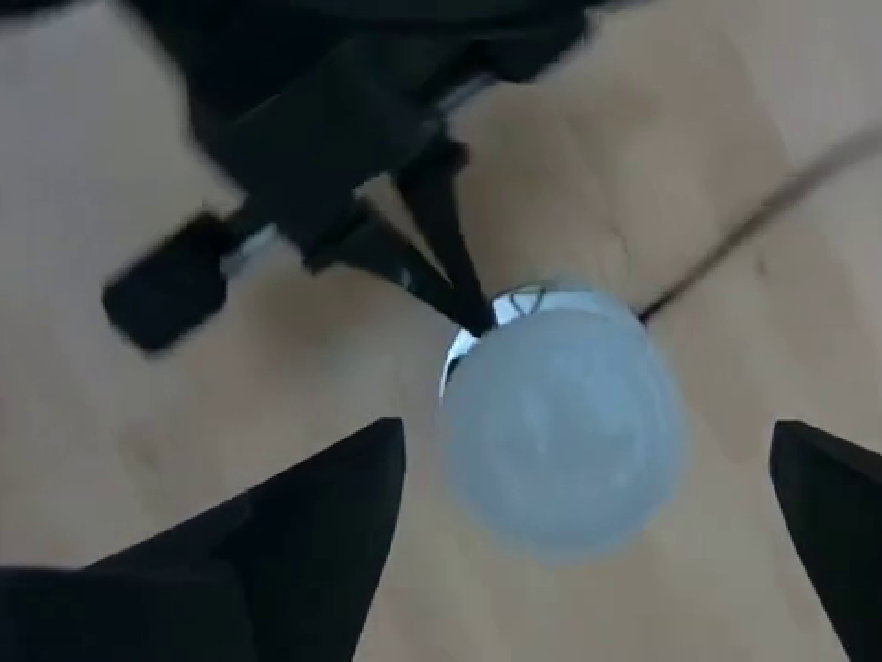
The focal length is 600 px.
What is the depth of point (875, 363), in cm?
28.2
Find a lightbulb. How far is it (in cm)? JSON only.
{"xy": [559, 412], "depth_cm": 12.6}
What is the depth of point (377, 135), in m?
0.15
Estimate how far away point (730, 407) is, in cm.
28.3
